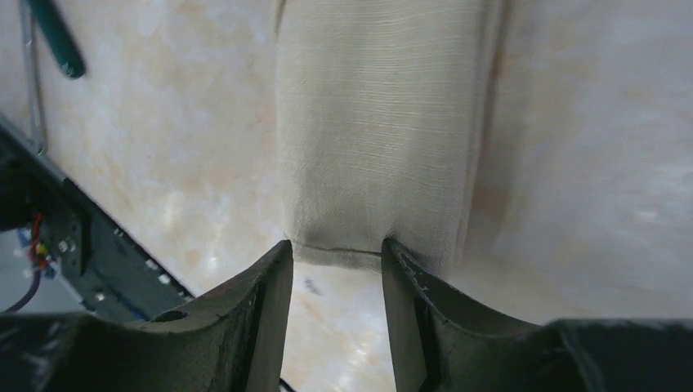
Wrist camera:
[request] Splitting the photo into two halves along a vertical line through the gripper, is the teal handle found in the left or right part? Format: JSON
[reply] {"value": "left"}
[request] Does the left side of the frame lie nearer to the teal handle than the right side does? Format: JSON
[reply] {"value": "yes"}
